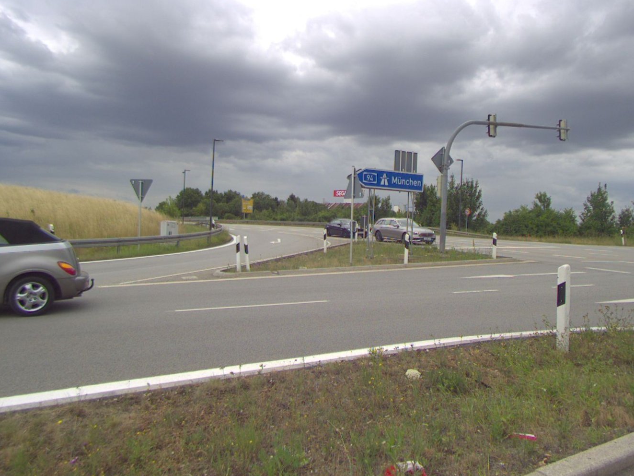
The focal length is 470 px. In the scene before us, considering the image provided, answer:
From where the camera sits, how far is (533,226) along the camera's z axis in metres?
44.6

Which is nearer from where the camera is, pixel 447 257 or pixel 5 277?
pixel 5 277

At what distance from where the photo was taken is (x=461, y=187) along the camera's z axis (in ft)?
167

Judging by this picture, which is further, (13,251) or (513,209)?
(513,209)

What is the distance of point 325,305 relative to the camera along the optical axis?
832 cm

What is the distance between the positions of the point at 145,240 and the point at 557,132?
21247mm

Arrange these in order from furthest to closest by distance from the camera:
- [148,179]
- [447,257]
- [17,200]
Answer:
[17,200], [148,179], [447,257]

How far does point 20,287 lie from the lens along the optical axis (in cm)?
731

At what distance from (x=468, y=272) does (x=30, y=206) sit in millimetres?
20277

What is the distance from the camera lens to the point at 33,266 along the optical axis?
7.40 metres

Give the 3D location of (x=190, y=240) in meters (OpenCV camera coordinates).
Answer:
(-6.50, 0.12, 24.34)

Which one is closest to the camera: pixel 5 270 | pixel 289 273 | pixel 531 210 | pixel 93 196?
pixel 5 270

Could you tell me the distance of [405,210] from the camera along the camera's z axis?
58.6 metres

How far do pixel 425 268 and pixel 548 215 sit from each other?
3625cm

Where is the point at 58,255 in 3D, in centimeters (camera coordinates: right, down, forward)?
(-414, 26, 757)

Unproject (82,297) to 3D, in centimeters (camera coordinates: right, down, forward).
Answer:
(-385, 93, 777)

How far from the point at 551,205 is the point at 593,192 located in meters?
3.70

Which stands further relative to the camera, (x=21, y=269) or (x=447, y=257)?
(x=447, y=257)

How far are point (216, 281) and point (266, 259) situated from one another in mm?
4460

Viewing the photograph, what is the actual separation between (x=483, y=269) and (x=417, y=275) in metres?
2.78

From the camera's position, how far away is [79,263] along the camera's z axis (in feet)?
25.3

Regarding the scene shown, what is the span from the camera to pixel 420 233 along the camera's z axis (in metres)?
26.9

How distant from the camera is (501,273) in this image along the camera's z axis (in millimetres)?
13376
